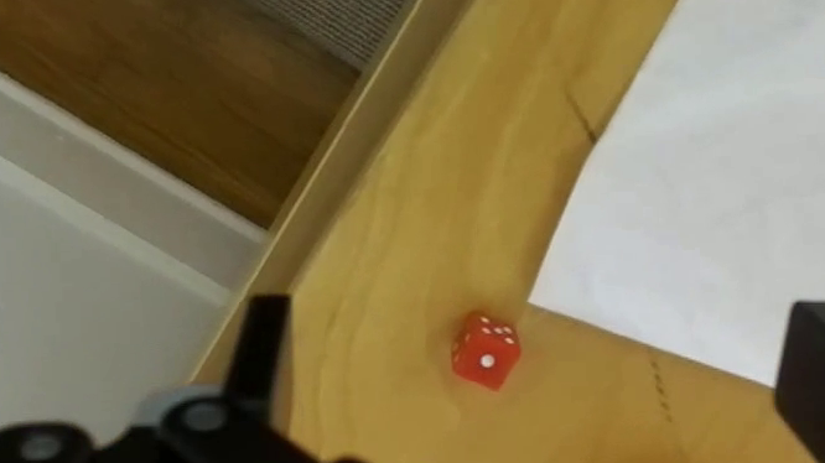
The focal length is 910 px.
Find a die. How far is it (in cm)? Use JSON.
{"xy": [484, 350], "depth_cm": 26.0}
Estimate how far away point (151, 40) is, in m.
1.042
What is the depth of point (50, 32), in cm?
104.7
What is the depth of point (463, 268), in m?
0.266
